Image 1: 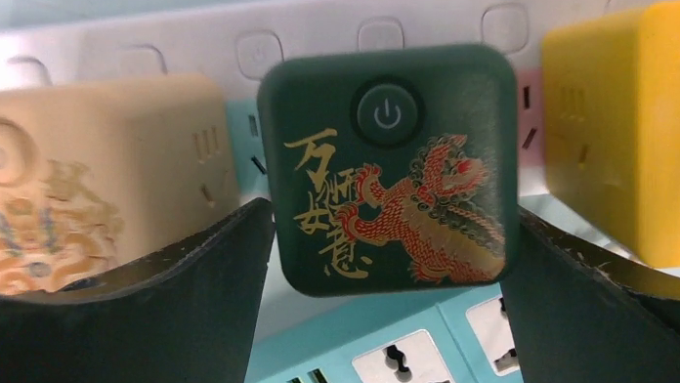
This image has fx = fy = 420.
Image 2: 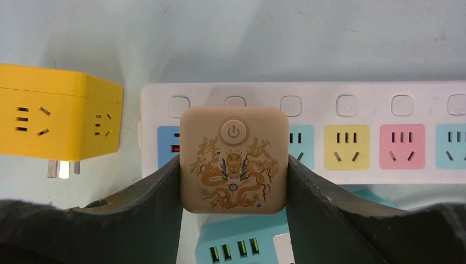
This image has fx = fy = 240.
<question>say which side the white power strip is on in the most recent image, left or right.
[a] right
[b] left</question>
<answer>a</answer>
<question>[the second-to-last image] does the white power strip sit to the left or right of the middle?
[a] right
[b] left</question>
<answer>b</answer>
